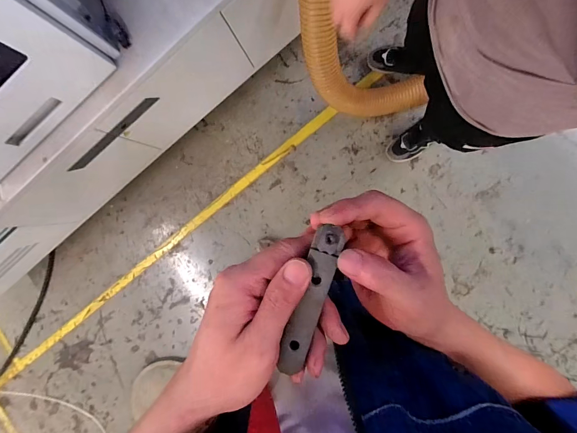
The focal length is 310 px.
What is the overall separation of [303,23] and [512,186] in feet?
3.415

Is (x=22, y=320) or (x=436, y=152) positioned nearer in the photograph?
(x=436, y=152)

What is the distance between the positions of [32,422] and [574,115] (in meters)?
2.437

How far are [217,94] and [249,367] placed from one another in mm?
1291

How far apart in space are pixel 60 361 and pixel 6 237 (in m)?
0.819

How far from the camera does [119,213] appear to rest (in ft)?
5.070

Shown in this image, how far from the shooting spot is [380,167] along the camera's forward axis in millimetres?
1362

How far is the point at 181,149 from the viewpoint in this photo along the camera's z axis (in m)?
1.459

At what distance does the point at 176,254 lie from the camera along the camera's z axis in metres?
1.513

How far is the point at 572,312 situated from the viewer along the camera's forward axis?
4.177 feet

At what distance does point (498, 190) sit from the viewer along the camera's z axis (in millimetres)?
1290

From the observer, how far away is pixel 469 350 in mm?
263

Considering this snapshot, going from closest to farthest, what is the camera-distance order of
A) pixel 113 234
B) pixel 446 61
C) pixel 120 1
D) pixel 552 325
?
pixel 446 61 < pixel 120 1 < pixel 552 325 < pixel 113 234

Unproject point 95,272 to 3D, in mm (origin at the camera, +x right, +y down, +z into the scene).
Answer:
(-984, 285, 1592)

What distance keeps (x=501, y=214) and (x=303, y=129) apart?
91.2 cm

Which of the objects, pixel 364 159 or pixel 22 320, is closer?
pixel 364 159

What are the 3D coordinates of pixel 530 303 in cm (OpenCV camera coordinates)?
(100.8, 36.2, 130.2)

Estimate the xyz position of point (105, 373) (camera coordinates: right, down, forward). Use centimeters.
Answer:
(-92.9, 79.6, 158.6)

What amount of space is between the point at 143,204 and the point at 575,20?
158.8 centimetres

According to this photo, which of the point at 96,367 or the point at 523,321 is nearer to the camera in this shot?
the point at 523,321

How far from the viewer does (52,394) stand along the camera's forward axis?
5.300 feet

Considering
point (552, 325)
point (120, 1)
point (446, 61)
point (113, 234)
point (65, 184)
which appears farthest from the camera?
point (113, 234)

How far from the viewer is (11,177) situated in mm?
967
